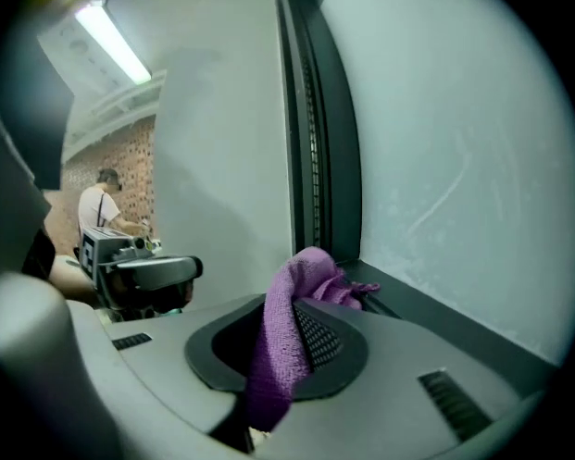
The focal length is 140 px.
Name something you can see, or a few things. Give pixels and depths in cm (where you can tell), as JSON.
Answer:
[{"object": "cloth", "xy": [287, 335], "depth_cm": 8.1}, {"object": "person", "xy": [105, 209]}]

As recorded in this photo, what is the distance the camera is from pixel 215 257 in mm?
260

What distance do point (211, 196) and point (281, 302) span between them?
22.8 cm

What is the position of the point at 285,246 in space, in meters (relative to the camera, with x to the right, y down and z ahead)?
(-0.004, 0.034, 0.286)

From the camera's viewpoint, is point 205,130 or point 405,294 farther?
point 205,130

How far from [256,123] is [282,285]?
11.08 inches

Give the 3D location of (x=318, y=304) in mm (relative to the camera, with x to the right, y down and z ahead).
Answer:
(22, 52, 90)

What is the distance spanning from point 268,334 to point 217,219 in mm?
224

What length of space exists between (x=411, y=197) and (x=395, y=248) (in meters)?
0.07

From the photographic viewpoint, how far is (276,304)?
0.10 meters

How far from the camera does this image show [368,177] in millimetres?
181

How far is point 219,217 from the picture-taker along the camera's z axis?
9.76 inches

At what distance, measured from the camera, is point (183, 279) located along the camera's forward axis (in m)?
0.14

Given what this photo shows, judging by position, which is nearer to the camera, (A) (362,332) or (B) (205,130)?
(A) (362,332)

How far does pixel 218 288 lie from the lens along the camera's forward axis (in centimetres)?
27.3

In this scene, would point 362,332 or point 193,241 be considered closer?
point 362,332

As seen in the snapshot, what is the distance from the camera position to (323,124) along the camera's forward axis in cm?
16.7

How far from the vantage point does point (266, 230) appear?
10.73 inches
